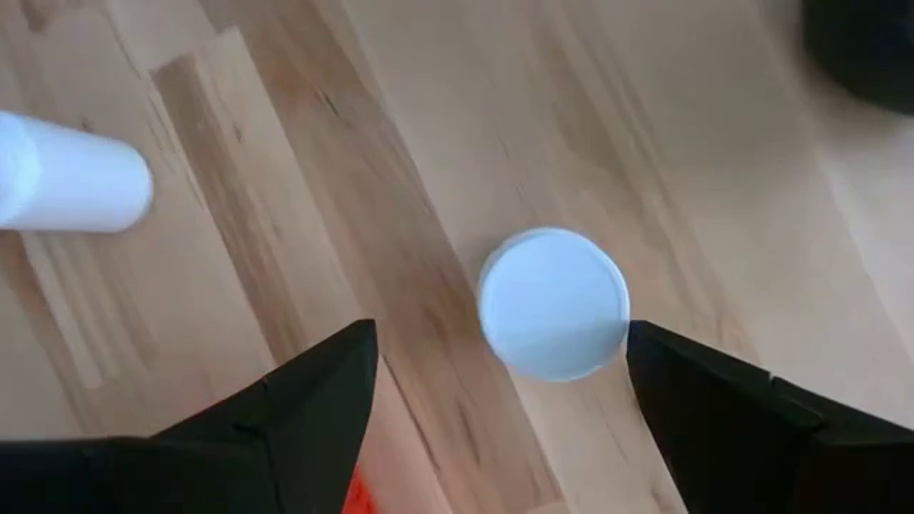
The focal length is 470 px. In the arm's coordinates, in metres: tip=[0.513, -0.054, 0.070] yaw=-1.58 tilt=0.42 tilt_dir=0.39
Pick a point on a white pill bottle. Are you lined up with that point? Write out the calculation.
White pill bottle: pixel (553, 304)
Spot straight below the gripper: (508, 337)
Offset right in the image: about 0.010 m
Offset up in the image: about 0.007 m
Image right, in the arm's axes = (cos(yaw), sin(yaw)) = (cos(-1.58), sin(-1.58)) = (-0.009, -1.000)
Image up, in the arm's axes = (-sin(yaw), cos(yaw)) = (1.000, -0.009)
Move = offset right * image right + offset up * image up = 0.010 * (-0.009, -1.000) + 0.007 * (1.000, -0.009) = (0.007, -0.010) m
New position = tip + move = (0.513, -0.054) + (0.007, -0.010) = (0.520, -0.064) m
Length of the move = sqrt(0.007^2 + (-0.010)^2) = 0.012 m
Lined up (within 0.02 m)? 0.012 < 0.02, so yes
